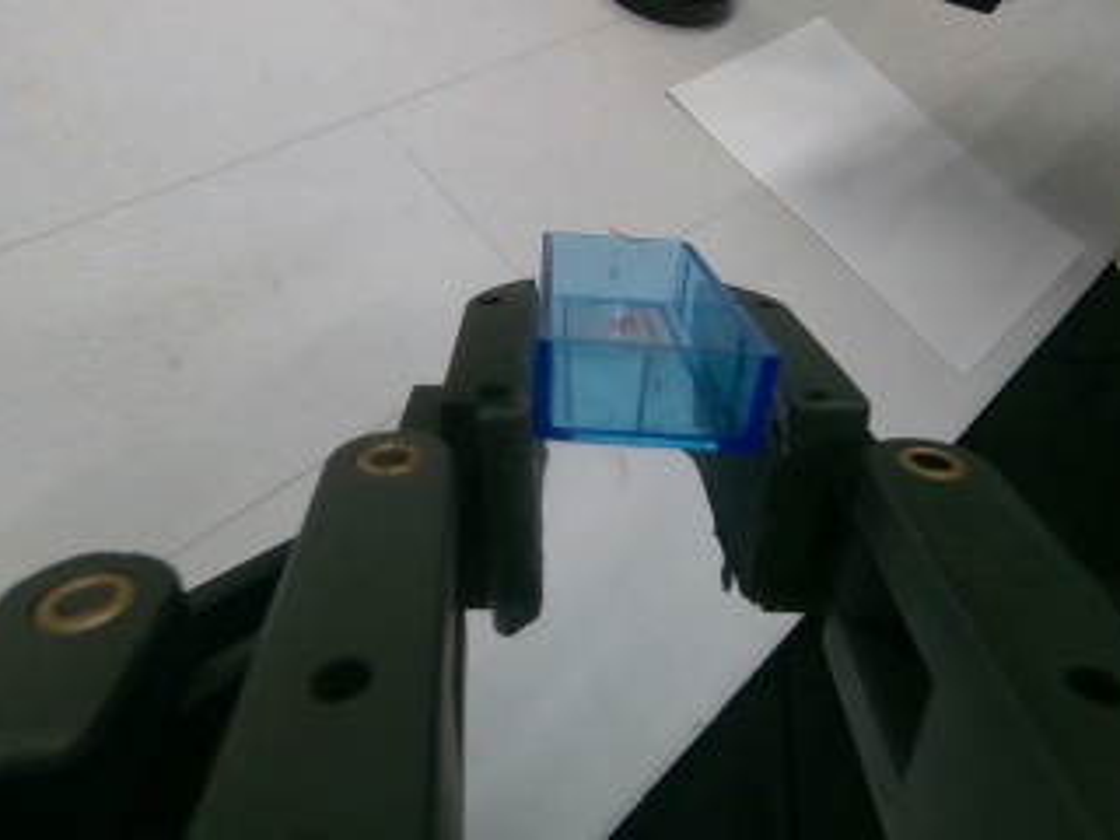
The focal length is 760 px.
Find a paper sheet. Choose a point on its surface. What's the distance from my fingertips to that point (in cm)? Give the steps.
Where the fingertips would meet: pixel (600, 387), depth: about 10.8 cm
Paper sheet: pixel (929, 229), depth: about 29.0 cm
Ahead = object depth - fingertip depth = 29.0 - 10.8 = 18.2 cm
Right of the fingertips: about 13.4 cm
Down from the fingertips: about -6.9 cm
Straight-line distance = sqrt(ahead^2 + right^2 + down^2) = sqrt(18.2^2 + 13.4^2 + (-6.9)^2) = 23.6 cm
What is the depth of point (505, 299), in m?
0.12
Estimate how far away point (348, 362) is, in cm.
19.9
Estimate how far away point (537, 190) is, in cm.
24.5
